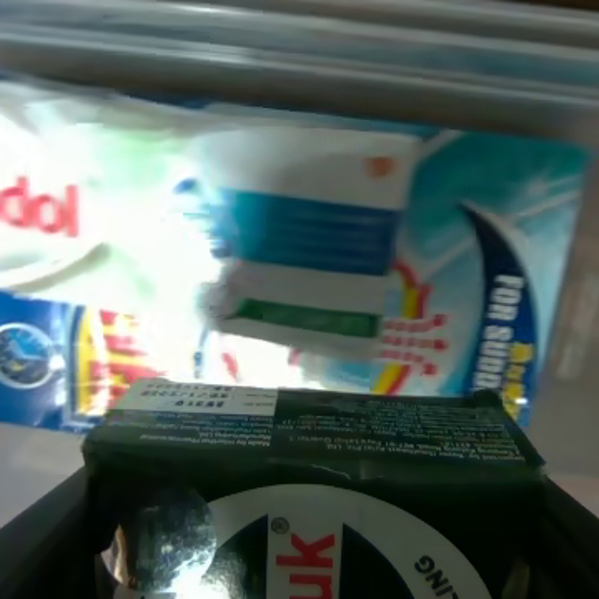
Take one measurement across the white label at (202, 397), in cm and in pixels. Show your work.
Physical size: about 2.4 cm
Edge pixels: (127, 393), (275, 401)
Size in pixels = sqrt((275 - 127)^2 + (401 - 393)^2) = 148 px
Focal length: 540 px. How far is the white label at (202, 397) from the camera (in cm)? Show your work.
Depth = focal length * physical size / size in pixels = 540 * 2.4 / 148 = 8.8 cm
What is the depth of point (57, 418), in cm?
13.7
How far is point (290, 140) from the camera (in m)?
0.10
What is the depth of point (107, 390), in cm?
13.1
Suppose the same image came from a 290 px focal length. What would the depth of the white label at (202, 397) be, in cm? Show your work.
Depth = focal length * physical size / size in pixels = 290 * 2.4 / 148 = 4.7 cm
